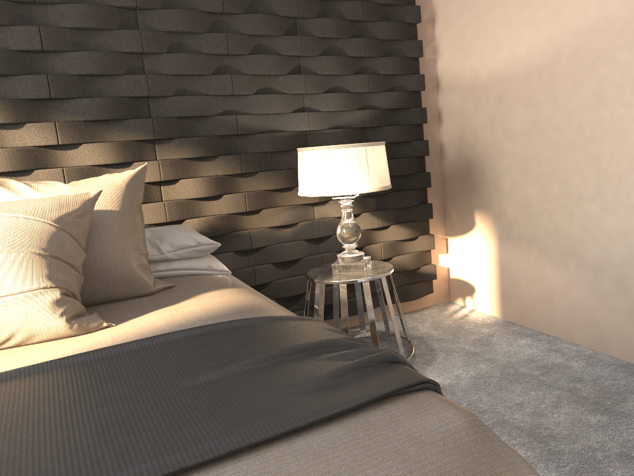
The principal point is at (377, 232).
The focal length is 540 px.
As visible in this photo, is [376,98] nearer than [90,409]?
No

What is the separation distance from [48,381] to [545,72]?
247 centimetres

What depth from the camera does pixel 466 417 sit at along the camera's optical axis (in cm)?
106

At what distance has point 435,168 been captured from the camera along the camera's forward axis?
356 cm

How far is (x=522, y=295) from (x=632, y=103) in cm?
122

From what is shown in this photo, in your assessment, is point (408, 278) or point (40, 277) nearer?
point (40, 277)

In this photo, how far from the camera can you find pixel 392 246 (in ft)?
11.0

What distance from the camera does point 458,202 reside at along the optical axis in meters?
3.49

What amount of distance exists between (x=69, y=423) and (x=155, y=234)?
138 cm

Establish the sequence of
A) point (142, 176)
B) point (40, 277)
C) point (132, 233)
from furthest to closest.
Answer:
1. point (142, 176)
2. point (132, 233)
3. point (40, 277)

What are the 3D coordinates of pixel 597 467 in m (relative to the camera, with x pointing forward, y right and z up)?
(1.78, 0.72, -0.77)

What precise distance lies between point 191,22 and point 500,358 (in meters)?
2.22

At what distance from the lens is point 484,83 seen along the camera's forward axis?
3123 mm

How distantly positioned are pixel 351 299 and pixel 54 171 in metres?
1.66

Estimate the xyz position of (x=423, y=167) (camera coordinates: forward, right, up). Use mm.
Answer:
(3452, 298, 415)

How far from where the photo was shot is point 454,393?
2.37m

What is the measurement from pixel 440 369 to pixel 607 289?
887 mm

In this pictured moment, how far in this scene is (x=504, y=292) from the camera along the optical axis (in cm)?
324

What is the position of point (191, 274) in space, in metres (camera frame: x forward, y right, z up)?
(2.28, -0.78, -0.18)

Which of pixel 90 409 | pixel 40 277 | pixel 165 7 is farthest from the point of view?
pixel 165 7

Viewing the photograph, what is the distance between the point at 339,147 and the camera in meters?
2.46

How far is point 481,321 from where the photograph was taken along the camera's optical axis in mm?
3261

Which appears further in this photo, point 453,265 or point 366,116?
point 453,265
